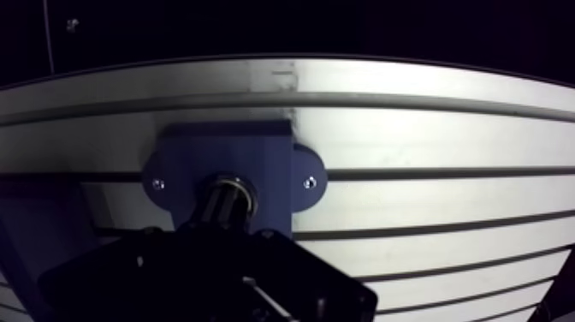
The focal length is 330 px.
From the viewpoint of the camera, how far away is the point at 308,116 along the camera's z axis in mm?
192

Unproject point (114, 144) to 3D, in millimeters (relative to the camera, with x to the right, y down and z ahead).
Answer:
(-113, -17, 197)

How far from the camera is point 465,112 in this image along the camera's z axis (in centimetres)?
19.1

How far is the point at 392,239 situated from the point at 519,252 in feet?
0.505

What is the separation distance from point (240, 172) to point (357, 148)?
0.074 meters

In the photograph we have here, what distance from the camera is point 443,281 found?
266mm

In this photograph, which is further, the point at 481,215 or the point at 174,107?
the point at 481,215

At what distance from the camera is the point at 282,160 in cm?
17.7

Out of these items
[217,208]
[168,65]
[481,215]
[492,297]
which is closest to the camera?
[217,208]

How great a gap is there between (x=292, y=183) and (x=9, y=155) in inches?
8.97

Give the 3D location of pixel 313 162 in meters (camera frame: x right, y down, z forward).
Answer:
(0.018, -0.005, 0.196)

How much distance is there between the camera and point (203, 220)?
140 mm

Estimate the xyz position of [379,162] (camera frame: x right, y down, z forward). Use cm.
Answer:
(6.2, -0.5, 20.6)

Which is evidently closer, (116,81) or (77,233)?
(116,81)

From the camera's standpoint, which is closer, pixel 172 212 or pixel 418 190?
pixel 172 212

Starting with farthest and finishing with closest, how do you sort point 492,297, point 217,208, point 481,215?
1. point 492,297
2. point 481,215
3. point 217,208

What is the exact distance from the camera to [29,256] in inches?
9.40

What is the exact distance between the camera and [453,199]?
0.222 meters

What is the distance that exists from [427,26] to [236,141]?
0.131 m

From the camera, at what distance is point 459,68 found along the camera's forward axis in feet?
0.585

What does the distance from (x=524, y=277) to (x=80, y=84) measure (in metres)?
0.445

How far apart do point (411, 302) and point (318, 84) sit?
0.728ft

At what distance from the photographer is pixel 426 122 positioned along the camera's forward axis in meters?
0.194
